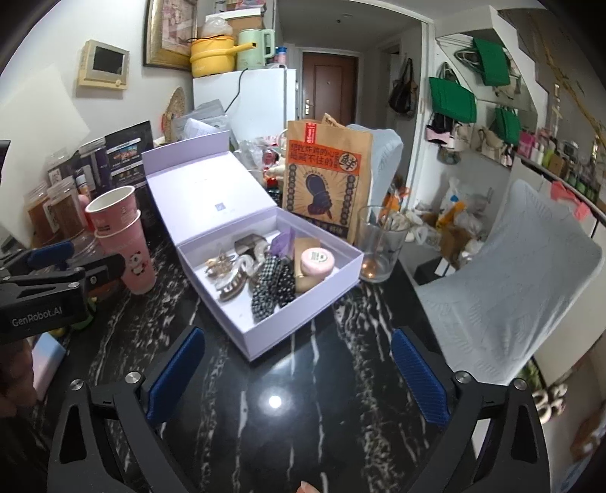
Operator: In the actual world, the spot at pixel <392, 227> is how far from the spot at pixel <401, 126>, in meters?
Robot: roughly 2.32m
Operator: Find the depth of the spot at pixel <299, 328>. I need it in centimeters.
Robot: Looks like 31cm.
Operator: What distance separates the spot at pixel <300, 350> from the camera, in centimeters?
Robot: Somewhere near 29cm.
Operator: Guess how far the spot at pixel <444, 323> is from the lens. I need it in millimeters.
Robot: Somewhere near 616mm.
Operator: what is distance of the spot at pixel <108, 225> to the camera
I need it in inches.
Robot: It's 10in away.
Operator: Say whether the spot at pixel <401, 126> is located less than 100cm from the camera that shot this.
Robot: No.
